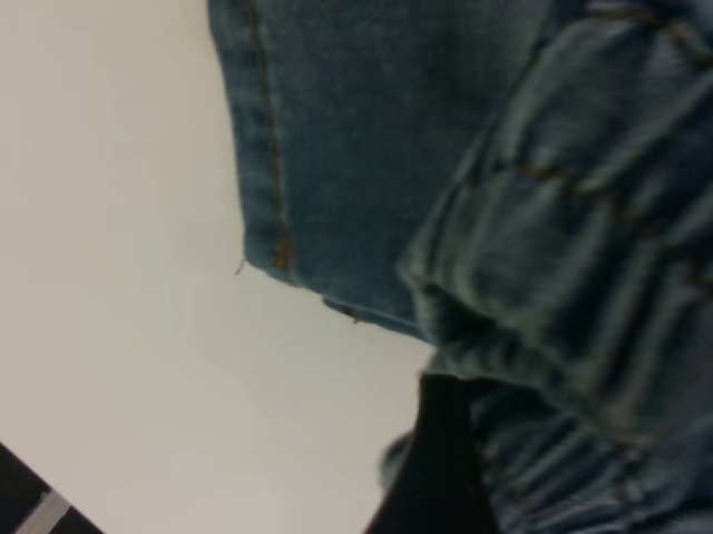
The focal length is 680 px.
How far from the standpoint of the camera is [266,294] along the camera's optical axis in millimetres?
270

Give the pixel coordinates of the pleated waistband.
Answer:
[557, 478]

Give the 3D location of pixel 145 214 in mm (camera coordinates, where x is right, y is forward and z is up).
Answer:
(-85, 267, 24)

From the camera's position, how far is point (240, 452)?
339 millimetres

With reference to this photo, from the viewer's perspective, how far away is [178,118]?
9.17 inches

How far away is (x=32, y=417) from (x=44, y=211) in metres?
0.162

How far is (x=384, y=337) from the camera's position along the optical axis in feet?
0.845

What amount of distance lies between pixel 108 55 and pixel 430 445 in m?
0.188

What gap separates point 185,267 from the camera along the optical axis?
0.907ft

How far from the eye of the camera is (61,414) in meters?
0.382

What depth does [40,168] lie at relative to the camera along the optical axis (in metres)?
0.273

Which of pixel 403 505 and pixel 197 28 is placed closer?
pixel 403 505

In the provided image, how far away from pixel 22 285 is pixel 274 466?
147 millimetres

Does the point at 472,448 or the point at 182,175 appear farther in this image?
the point at 182,175

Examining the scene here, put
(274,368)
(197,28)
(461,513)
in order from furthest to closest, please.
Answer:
(274,368)
(197,28)
(461,513)

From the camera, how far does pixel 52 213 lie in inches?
11.23

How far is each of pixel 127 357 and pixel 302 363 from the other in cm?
9.6

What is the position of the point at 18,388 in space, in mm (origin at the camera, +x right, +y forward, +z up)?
(-191, 382, -63)
